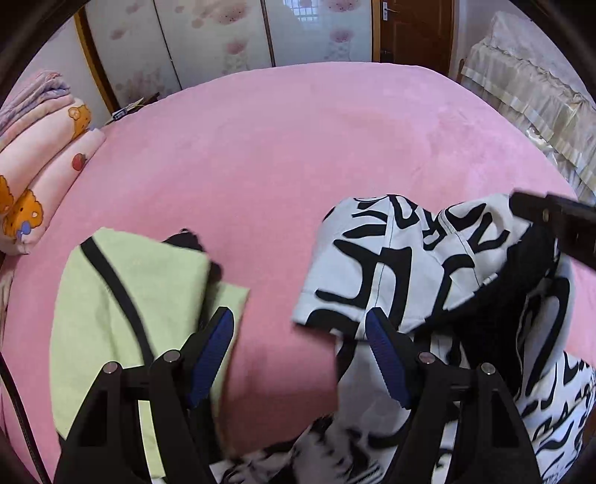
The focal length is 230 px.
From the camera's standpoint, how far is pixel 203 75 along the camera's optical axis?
1.155 metres

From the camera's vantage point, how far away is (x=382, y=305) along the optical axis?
0.480 feet

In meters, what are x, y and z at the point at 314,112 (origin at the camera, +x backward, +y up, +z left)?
(-0.406, 0.288, -0.035)

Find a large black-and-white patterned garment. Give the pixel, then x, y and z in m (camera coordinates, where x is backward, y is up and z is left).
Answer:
[395,261], at (-0.159, -0.006, -0.073)

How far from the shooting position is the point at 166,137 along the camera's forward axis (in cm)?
45.9

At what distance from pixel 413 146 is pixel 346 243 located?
0.263 meters

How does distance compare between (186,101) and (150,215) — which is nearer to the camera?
(150,215)

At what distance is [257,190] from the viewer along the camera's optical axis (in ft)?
0.953

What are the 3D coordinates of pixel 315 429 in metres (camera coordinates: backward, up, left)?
(-0.138, -0.137, -0.014)

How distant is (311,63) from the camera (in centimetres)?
69.6

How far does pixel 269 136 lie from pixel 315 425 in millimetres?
412

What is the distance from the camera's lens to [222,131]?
408 mm

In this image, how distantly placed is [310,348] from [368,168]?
24.2 cm

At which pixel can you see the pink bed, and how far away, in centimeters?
(283, 149), 33.7 centimeters

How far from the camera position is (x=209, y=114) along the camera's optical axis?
0.483 m

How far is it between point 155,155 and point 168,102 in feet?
1.647

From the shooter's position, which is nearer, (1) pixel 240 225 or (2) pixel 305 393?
(2) pixel 305 393

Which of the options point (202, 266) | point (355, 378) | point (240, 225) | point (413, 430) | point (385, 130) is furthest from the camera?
point (385, 130)

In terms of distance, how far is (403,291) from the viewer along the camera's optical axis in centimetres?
14.3
